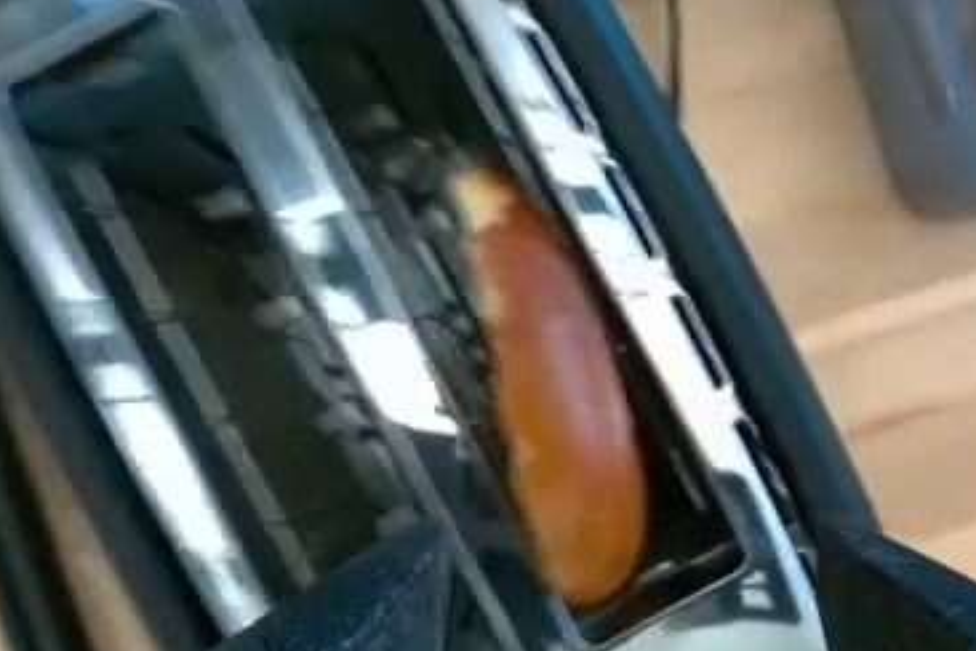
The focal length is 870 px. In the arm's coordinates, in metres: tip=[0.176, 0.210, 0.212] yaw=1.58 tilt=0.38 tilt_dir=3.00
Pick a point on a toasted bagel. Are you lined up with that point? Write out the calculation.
Toasted bagel: at (556, 433)
Going straight down, the gripper lands at: (597, 519)
Offset right in the image ≈ -0.007 m
Offset up in the image ≈ 0.014 m
Image right, in the arm's axes = (cos(yaw), sin(yaw)) = (cos(1.58), sin(1.58)) = (-0.009, 1.000)
Image up, in the arm's axes = (-sin(yaw), cos(yaw)) = (-1.000, -0.009)
Move = offset right × image right + offset up × image up = -0.007 × (-0.009, 1.000) + 0.014 × (-1.000, -0.009) = (-0.014, -0.007) m
New position = tip + move = (0.176, 0.210) + (-0.014, -0.007) = (0.162, 0.203) m
Distance to move = √((-0.014)² + (-0.007)²) = 0.016 m
Lined up (within 0.02 m)? 0.016 < 0.02, so yes
